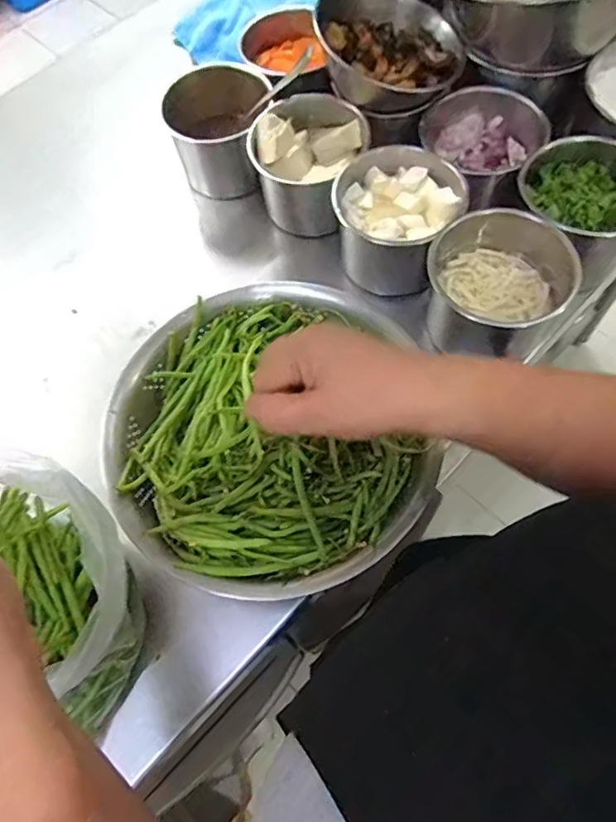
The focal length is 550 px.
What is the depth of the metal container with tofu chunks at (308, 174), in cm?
57.2
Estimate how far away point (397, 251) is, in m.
0.492
